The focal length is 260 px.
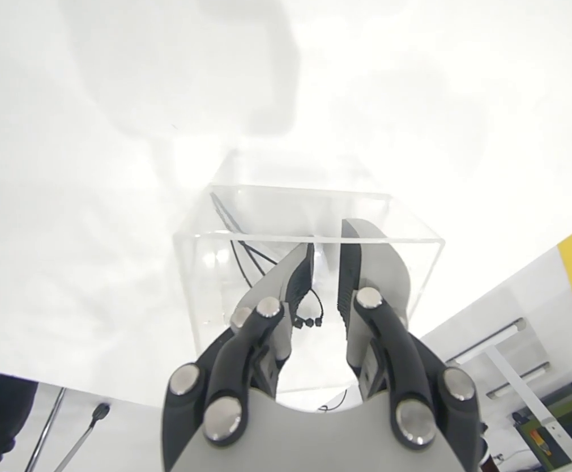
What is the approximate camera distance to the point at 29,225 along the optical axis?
0.398 feet

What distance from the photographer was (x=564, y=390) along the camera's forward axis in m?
1.711

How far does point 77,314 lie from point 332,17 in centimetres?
17.9

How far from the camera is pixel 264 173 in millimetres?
113

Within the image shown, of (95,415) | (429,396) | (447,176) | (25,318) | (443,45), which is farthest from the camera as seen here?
(95,415)

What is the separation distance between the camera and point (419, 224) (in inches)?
5.08

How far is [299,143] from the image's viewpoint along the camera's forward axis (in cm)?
10.7

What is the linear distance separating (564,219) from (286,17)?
0.190m

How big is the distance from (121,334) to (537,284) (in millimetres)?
1654

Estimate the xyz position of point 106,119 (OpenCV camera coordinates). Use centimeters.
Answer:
(-6.3, -4.1, 10.2)

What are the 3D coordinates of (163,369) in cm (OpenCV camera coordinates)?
(-7.7, 8.7, 17.6)

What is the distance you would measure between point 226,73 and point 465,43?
9.2cm

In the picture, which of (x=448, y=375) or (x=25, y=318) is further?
(x=25, y=318)

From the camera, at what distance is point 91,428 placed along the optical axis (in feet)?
4.154

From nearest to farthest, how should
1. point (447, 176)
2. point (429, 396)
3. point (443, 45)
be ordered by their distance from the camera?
point (429, 396) < point (443, 45) < point (447, 176)

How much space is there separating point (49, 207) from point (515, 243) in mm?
243

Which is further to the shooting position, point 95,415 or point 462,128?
point 95,415

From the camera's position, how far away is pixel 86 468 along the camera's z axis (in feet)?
5.365

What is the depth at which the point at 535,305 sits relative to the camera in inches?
45.91

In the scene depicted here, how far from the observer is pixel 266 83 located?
0.096 meters

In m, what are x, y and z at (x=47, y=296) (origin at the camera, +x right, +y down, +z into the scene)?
(-0.113, 0.030, 0.140)

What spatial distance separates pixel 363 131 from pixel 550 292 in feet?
5.666
